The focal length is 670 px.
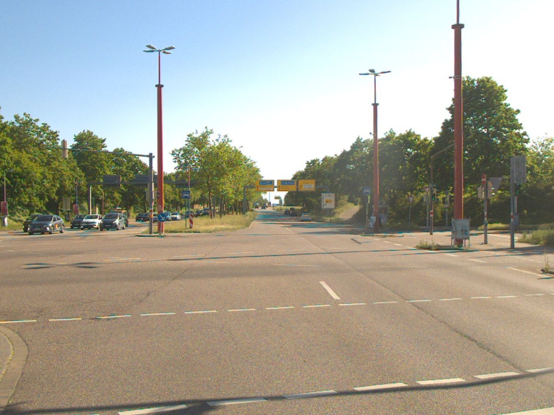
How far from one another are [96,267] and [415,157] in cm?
5833

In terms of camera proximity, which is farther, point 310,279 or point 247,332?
point 310,279

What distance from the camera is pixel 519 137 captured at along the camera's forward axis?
2610 inches

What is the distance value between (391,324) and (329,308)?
71.7 inches

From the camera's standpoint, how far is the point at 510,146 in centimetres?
6285

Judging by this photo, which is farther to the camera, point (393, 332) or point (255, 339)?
point (393, 332)

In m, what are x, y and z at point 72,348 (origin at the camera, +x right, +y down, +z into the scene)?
(-2.39, 1.57, 7.76)

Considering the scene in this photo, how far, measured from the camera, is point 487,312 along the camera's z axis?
10898 millimetres

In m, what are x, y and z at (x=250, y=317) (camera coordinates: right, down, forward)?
(-0.40, 1.60, 10.14)

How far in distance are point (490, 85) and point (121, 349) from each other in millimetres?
64831

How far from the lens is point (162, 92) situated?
47.8m

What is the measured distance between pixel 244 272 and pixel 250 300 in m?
5.53

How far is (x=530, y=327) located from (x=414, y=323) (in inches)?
62.5

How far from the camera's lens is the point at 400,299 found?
12333 millimetres

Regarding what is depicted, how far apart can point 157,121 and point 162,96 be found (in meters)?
1.77

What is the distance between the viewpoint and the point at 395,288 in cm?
1421

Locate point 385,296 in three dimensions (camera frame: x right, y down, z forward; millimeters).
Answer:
(2086, 1621, 12841)

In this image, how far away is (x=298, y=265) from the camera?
19650 mm

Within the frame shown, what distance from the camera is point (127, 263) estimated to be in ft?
65.5

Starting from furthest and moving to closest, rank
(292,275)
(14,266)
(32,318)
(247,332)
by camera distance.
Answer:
(14,266) → (292,275) → (32,318) → (247,332)

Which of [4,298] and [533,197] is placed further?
[533,197]

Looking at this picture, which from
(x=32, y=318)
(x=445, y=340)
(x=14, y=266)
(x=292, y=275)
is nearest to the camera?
(x=445, y=340)

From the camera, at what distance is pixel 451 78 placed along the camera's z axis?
106ft
